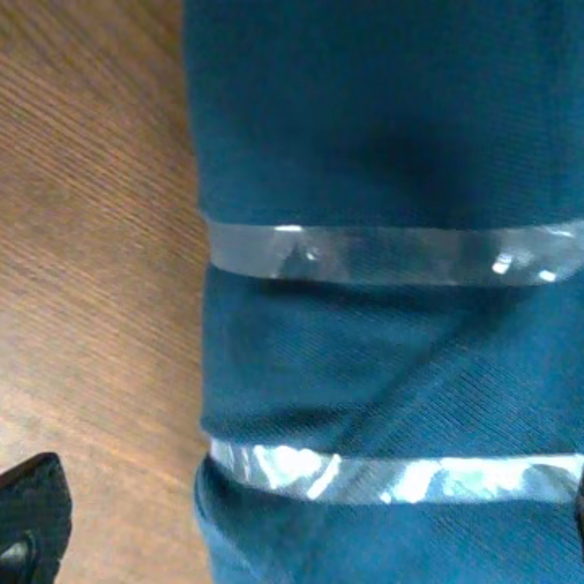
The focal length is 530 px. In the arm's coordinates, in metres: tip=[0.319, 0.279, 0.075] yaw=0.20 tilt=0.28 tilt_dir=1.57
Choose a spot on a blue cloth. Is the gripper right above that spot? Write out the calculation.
Blue cloth: at (425, 114)
Spot straight below the gripper: (316, 412)
Error right in the picture ≈ 0.021 m
Error up in the picture ≈ 0.066 m
Picture right, in the arm's axes = (cos(yaw), sin(yaw)) = (cos(0.20), sin(0.20)) = (0.980, 0.199)
Picture up, in the arm's axes = (-sin(yaw), cos(yaw)) = (-0.199, 0.980)
Move = error right * picture right + error up * picture up = 0.021 * (0.980, 0.199) + 0.066 * (-0.199, 0.980) = (0.007, 0.069) m
Goal = tip + move = (0.319, 0.279) + (0.007, 0.069) = (0.326, 0.348) m
Distance to move = sqrt(0.007^2 + 0.069^2) = 0.069 m
Lined up (within 0.02 m)? 0.069 >= 0.02, so no
